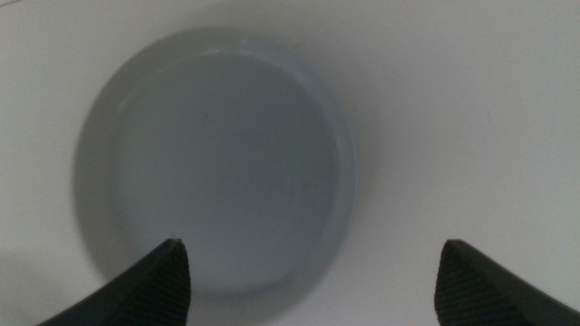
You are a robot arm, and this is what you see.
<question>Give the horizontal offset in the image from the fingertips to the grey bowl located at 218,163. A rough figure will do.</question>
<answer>5 cm to the left</answer>
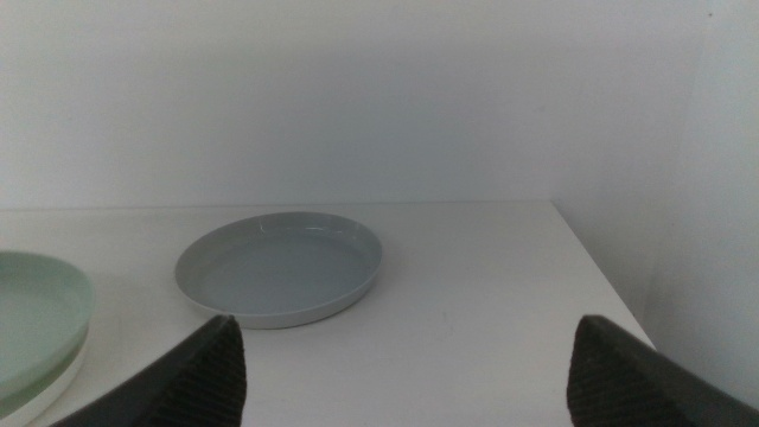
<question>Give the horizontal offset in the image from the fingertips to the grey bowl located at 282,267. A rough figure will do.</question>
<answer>10 cm to the left</answer>
